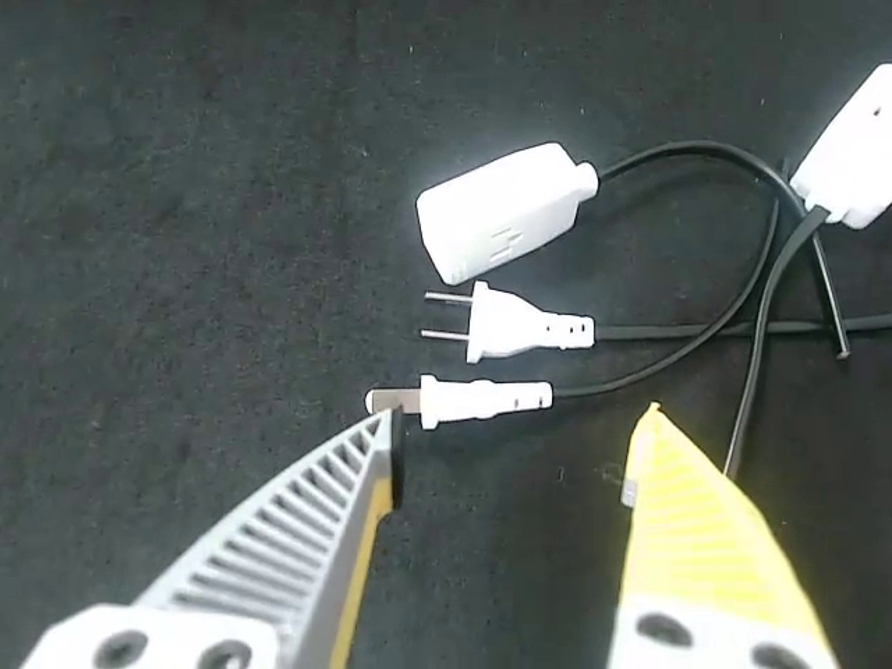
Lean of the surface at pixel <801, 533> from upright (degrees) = 90
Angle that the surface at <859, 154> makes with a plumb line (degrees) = 78
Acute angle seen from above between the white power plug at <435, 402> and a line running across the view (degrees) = 0
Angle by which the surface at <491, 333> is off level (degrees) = 21
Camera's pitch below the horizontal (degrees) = 69
